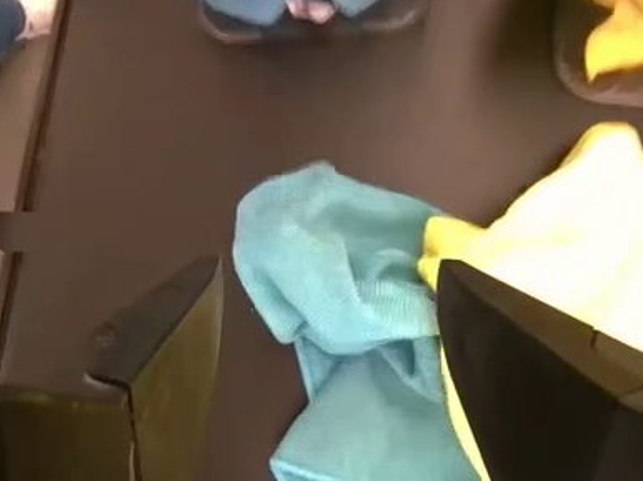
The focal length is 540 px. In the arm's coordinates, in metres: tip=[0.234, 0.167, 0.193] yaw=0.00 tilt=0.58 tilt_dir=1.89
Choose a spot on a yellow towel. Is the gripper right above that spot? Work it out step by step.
Yellow towel: pixel (583, 257)
Going straight down, the gripper lands at: (364, 280)
Error right in the image: about 0.085 m
Error up in the image: about 0.009 m
Image right, in the arm's axes = (cos(yaw), sin(yaw)) = (cos(0.00), sin(0.00)) = (1.000, 0.000)
Image up, in the arm's axes = (-sin(yaw), cos(yaw)) = (0.000, 1.000)
Move = error right * image right + error up * image up = 0.085 * (1.000, 0.000) + 0.009 * (0.000, 1.000) = (0.085, 0.009) m
New position = tip + move = (0.234, 0.167) + (0.085, 0.009) = (0.319, 0.176) m
Distance to move = sqrt(0.085^2 + 0.009^2) = 0.085 m
Lined up (within 0.02 m)? 0.085 >= 0.02, so no
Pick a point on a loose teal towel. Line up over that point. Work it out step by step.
Loose teal towel: pixel (330, 282)
Going straight down, the gripper lands at: (364, 280)
Error right in the image: about -0.013 m
Error up in the image: about -0.001 m
Image right, in the arm's axes = (cos(yaw), sin(yaw)) = (cos(0.00), sin(0.00)) = (1.000, 0.000)
Image up, in the arm's axes = (-sin(yaw), cos(yaw)) = (0.000, 1.000)
Move = error right * image right + error up * image up = -0.013 * (1.000, 0.000) + (-0.001) * (0.000, 1.000) = (-0.013, -0.001) m
New position = tip + move = (0.234, 0.167) + (-0.013, -0.001) = (0.221, 0.166) m
Distance to move = sqrt((-0.013)^2 + (-0.001)^2) = 0.013 m
Lined up before moving (within 0.02 m)? 0.013 < 0.02, so yes
